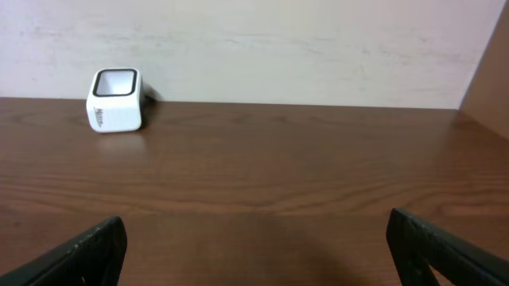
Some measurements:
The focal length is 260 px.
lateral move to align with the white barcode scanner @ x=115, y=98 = 0.242 meters to the left
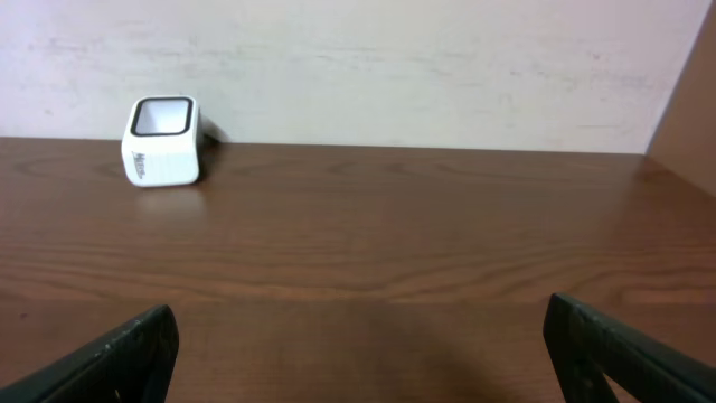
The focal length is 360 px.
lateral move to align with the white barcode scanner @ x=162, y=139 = 0.242 meters to the left
